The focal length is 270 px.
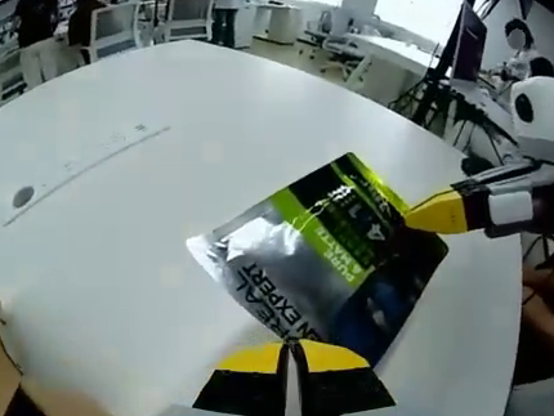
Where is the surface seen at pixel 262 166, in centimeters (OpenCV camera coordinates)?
(-1.9, -5.2, 34.4)

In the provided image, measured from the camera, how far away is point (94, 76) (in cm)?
54.7

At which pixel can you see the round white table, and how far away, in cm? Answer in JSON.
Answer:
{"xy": [130, 211], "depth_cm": 26.2}

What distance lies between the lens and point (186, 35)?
7.919 ft

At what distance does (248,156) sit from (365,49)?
192.6 cm

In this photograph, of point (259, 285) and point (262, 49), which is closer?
point (259, 285)

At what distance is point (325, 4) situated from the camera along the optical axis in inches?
144.78

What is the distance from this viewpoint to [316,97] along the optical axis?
1.794ft

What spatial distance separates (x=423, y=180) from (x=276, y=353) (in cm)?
38.6

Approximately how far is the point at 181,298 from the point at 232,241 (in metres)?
0.098

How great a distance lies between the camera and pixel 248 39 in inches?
139.39

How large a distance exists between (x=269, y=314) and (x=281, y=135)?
31.6 centimetres

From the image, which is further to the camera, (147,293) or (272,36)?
(272,36)

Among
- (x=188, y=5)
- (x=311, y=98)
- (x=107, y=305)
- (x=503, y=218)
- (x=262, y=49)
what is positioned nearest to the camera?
(x=503, y=218)

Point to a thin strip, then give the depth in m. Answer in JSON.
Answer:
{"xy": [85, 171], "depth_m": 0.295}

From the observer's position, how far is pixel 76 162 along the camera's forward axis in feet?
1.003

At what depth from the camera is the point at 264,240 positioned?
154 millimetres

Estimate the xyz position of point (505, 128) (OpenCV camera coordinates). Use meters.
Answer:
(0.538, -0.201, 0.456)

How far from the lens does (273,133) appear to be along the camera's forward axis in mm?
408
